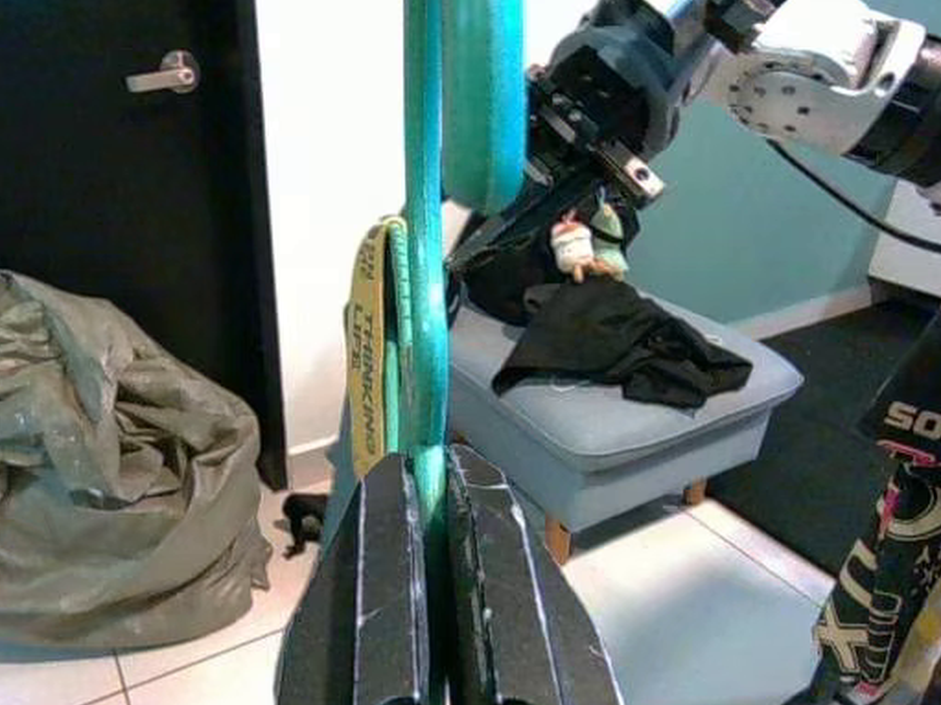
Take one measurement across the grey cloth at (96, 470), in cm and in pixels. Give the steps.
Actual size ≈ 48.0 cm
Edge pixels: (67, 646), (123, 315)
Size in pixels = √((123 - 67)² + (646 - 315)²) = 336 px
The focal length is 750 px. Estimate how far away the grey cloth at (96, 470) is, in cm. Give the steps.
Distance = focal length × actual size / size in pixels = 750 × 48.0 / 336 = 107.1 cm
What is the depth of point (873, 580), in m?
0.702
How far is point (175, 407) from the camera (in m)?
1.057
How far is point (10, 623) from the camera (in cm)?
100.4
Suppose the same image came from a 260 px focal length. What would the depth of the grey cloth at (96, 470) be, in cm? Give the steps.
Distance = focal length × actual size / size in pixels = 260 × 48.0 / 336 = 37.1 cm
